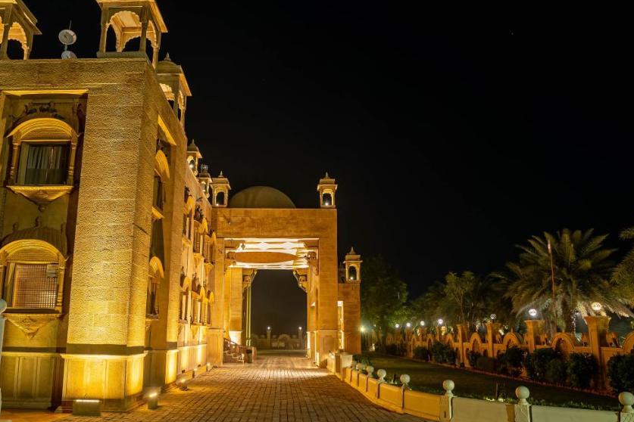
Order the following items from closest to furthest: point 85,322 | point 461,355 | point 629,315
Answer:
point 85,322 → point 629,315 → point 461,355

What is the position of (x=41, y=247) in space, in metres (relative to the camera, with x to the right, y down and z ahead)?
(-7.89, 1.06, 12.77)

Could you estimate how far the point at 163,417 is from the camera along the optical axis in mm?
11345

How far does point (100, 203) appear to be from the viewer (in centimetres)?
1285

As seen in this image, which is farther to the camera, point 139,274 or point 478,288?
point 478,288

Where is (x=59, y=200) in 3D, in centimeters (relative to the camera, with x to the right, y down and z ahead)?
(-763, -29, 1338)

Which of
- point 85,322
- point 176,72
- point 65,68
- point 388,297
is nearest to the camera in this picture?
point 85,322

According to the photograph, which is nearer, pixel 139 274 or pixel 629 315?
pixel 139 274

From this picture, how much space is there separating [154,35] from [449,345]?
33.2m

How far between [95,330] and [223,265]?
19237 mm

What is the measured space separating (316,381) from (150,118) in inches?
545

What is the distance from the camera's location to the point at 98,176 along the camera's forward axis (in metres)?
13.1

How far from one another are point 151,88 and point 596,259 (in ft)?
89.7

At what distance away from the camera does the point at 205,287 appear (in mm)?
26988

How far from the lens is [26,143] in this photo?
13778mm

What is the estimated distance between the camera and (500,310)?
3993 cm

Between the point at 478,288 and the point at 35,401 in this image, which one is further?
the point at 478,288

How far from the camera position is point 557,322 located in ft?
97.4

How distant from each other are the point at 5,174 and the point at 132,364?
6879 millimetres

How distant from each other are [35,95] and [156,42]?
14.2 ft

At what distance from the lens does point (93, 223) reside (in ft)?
41.6

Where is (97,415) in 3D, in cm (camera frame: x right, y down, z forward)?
(-558, 521, 1113)

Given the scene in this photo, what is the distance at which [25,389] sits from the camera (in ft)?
39.8
